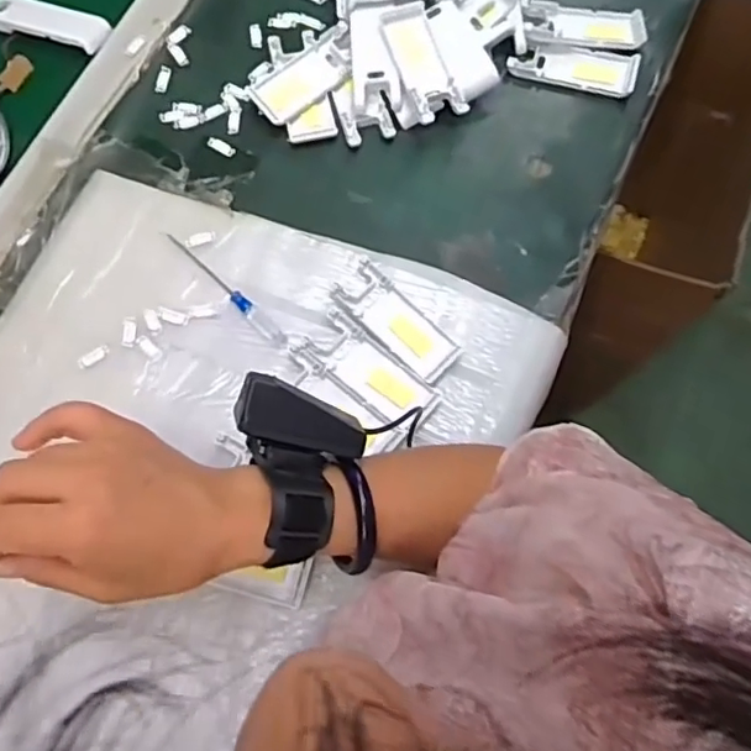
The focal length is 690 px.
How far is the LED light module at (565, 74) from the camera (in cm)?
58.7
